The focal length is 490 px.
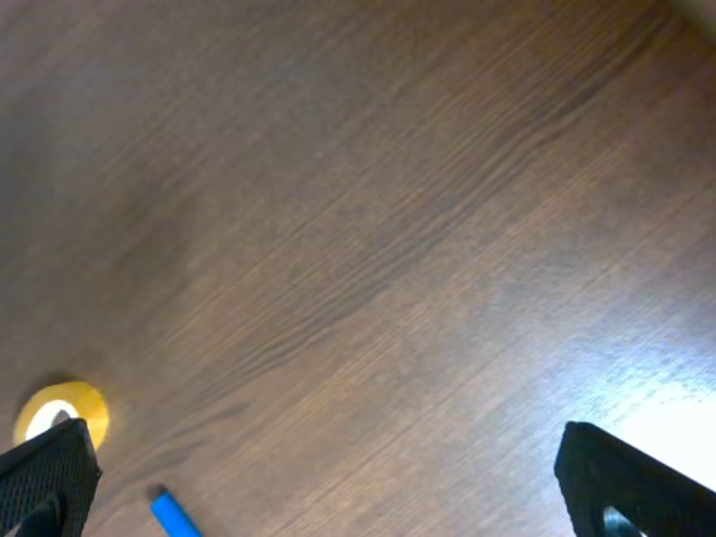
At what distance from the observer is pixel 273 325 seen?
0.313 metres

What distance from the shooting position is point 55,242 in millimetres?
324

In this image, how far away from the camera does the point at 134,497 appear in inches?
12.18

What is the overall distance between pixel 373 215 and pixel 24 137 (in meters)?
0.256

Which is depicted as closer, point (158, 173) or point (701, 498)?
point (701, 498)

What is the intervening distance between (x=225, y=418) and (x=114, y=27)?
11.21 inches

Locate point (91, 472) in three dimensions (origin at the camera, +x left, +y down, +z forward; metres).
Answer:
(0.052, 0.040, 0.092)

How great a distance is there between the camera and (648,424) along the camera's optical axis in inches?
11.75

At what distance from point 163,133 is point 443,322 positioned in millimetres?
228

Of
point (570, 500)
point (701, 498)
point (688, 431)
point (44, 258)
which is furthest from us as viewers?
point (44, 258)

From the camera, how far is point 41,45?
0.335 meters

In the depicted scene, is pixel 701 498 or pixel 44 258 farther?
pixel 44 258

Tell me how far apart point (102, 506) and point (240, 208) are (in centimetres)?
21.9

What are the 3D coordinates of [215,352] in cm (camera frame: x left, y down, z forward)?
(9.4, 5.5, 31.3)

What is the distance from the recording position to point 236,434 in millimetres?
309

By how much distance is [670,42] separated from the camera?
31.3 centimetres

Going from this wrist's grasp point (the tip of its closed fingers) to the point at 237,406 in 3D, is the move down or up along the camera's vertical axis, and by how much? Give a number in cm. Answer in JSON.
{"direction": "down", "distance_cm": 5.5}

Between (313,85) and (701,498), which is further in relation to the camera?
(313,85)

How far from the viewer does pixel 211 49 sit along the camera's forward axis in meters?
0.328

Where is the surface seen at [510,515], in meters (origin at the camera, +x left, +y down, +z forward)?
(-0.092, 0.150, 0.299)

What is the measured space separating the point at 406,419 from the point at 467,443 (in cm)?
4.0

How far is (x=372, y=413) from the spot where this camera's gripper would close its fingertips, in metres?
0.220

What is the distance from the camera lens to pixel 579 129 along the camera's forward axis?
31.2cm

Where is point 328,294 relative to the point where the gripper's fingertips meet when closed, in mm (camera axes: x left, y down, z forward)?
(13, -18, 218)

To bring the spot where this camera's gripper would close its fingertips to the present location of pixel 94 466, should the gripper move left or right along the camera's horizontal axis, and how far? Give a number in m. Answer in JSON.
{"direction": "left", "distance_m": 0.046}

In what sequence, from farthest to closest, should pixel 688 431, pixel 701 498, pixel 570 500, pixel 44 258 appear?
pixel 44 258 > pixel 688 431 > pixel 570 500 > pixel 701 498

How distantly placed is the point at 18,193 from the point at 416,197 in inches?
11.00
